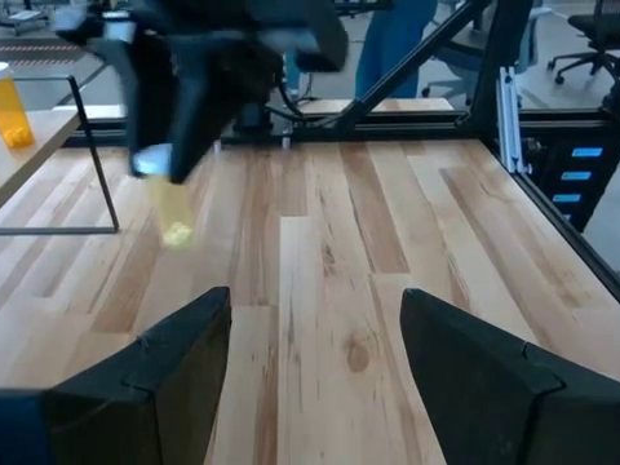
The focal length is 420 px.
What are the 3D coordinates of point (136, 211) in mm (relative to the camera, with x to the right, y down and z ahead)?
(-220, -27, 516)

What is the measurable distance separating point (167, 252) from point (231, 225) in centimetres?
8.2

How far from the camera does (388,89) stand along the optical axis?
62.2 cm

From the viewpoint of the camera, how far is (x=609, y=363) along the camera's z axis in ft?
1.147

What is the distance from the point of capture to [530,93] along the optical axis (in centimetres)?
319.8

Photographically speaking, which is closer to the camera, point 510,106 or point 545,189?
point 510,106

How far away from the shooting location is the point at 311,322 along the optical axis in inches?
14.92

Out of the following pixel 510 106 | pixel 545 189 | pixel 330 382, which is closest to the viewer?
pixel 330 382

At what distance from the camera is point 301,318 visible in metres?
0.383

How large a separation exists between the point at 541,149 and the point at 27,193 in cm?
77.6

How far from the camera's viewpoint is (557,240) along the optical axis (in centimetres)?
47.7

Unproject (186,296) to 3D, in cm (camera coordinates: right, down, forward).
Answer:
(-12.1, 6.2, 40.1)

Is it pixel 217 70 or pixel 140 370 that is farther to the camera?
pixel 217 70

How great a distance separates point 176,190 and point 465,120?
0.564 metres

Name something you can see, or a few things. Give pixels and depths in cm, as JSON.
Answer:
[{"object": "pale yellow medicine bottle", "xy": [176, 218], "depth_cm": 23.6}]

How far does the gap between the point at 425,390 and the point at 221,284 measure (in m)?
0.341

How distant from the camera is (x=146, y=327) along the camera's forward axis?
369 mm

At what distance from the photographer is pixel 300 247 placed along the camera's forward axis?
464 millimetres
